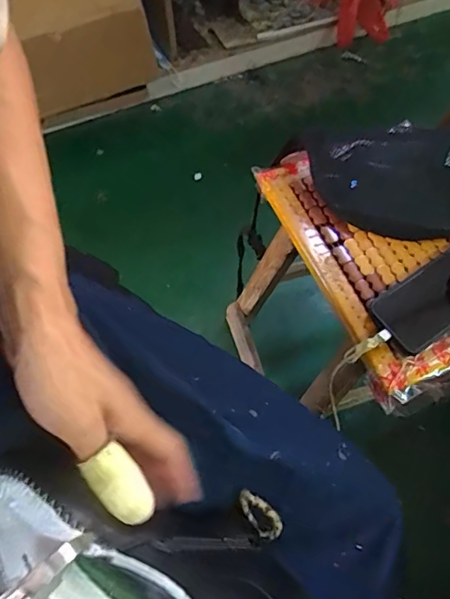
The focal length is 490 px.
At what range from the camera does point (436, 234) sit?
609 mm

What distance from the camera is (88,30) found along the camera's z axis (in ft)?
3.47

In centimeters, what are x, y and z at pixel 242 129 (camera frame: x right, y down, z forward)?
(5.0, -45.4, 132.5)

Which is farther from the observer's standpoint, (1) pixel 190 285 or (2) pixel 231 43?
(2) pixel 231 43

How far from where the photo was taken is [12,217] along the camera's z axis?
0.32 meters

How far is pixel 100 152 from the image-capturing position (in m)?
1.31

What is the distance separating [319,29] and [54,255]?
4.421 ft

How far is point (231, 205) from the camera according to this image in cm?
123.5

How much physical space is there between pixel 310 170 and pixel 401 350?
275 millimetres

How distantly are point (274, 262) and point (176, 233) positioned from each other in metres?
0.48

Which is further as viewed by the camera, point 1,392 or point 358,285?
point 358,285

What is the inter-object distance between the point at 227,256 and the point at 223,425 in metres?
0.84

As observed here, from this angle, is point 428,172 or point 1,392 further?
point 428,172

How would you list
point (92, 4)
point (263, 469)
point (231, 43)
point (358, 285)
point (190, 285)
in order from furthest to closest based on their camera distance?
1. point (231, 43)
2. point (190, 285)
3. point (92, 4)
4. point (358, 285)
5. point (263, 469)

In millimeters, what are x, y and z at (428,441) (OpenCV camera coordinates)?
(401, 281, 934)

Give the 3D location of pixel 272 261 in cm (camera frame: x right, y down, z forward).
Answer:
(8.4, -6.5, 84.5)

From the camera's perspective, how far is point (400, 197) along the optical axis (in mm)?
627

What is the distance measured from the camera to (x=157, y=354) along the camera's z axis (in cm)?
43.4

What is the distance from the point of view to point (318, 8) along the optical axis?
1.38 meters

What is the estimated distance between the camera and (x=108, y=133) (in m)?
1.32

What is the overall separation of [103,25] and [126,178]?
14.13 inches

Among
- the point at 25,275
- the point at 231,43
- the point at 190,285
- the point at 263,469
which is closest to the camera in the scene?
the point at 25,275

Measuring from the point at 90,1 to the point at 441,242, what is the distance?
33.63 inches
